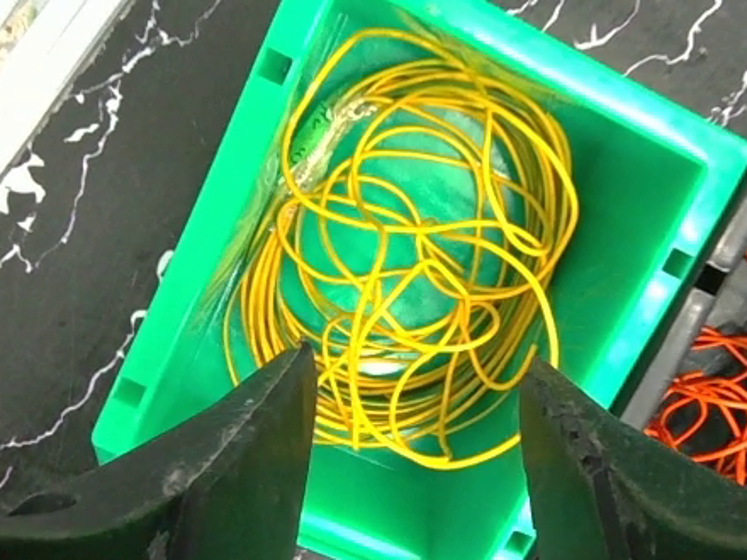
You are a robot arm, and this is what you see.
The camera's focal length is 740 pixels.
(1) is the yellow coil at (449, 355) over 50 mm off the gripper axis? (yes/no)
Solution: Yes.
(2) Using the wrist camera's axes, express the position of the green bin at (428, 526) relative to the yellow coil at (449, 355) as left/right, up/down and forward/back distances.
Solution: Left 7 mm, down 59 mm, back 6 mm.
